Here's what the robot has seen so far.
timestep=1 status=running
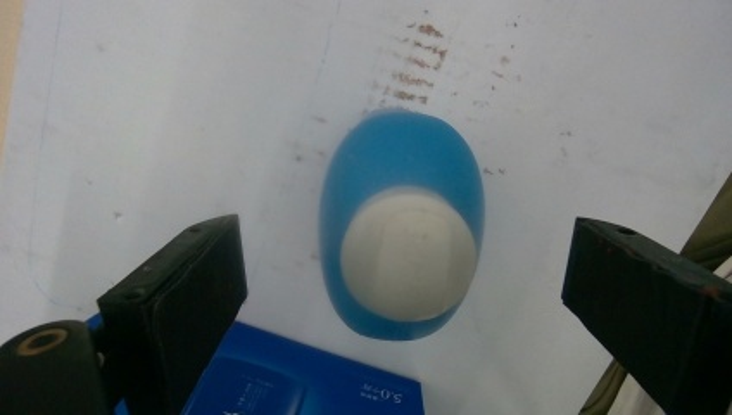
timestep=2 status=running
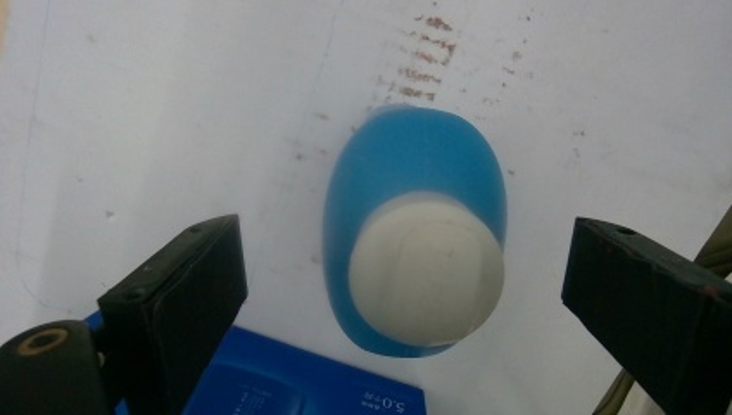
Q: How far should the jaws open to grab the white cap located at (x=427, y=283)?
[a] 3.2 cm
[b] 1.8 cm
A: [a] 3.2 cm
